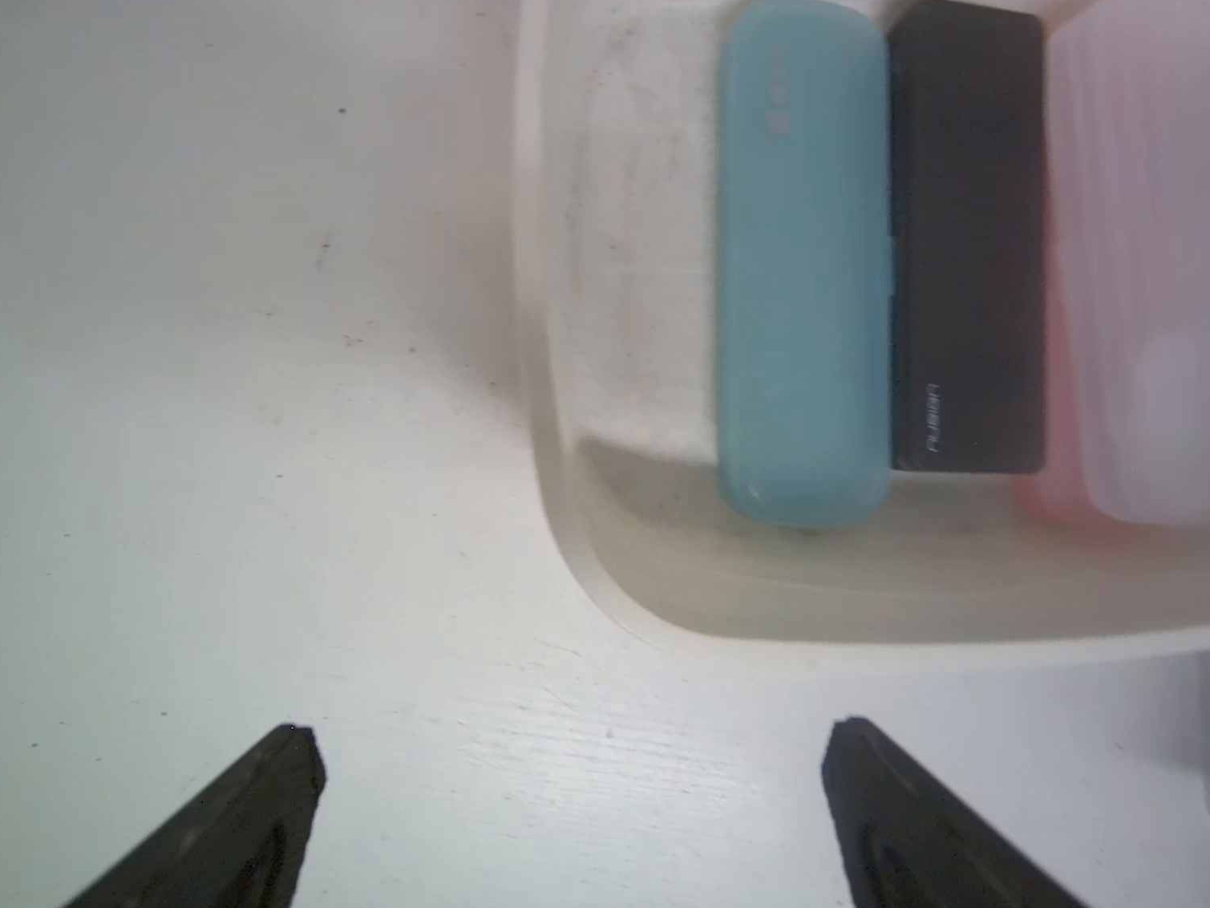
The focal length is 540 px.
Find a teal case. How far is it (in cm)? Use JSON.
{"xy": [802, 74], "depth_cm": 24.2}
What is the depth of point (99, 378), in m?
0.210
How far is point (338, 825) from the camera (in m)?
0.220
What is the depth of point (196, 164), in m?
0.218
